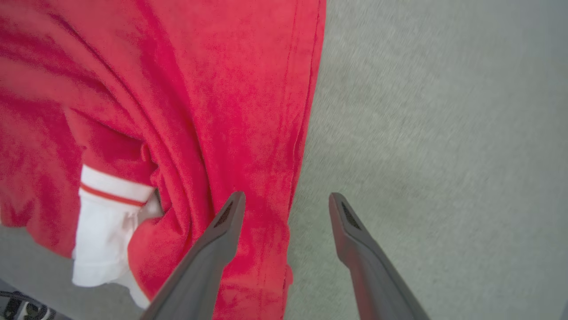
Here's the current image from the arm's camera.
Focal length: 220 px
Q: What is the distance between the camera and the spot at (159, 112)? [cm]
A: I'd say 13.5 cm.
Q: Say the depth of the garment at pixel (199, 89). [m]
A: 0.147 m.
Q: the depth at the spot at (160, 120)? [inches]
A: It's about 5.3 in away.
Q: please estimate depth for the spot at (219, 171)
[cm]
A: It's 14.5 cm away.
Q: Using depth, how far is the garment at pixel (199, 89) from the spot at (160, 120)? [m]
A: That's roughly 0.033 m.
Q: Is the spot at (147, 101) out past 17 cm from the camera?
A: No
